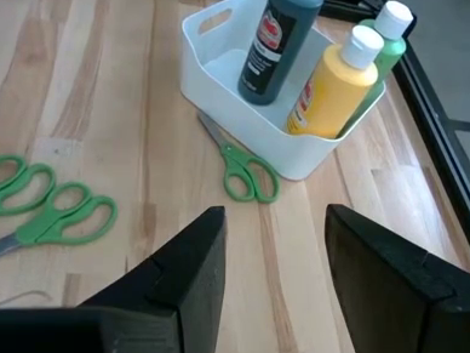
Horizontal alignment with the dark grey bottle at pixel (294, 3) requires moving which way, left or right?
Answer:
right
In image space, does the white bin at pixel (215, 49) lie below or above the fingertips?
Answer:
above
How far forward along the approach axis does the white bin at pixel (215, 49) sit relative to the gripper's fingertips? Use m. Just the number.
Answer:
0.39
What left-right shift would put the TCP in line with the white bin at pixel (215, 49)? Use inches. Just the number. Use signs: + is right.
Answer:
-2
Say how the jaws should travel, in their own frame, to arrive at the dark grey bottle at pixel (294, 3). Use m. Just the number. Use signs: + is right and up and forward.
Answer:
[0.03, 0.07, 0.29]
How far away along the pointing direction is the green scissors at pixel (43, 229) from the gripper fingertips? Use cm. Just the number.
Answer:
18
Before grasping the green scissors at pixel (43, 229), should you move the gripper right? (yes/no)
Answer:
no
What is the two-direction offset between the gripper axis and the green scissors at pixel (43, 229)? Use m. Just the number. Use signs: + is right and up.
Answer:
[-0.17, -0.10]
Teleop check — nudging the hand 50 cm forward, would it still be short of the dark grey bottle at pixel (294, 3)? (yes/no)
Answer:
no
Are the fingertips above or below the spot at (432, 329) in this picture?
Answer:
above
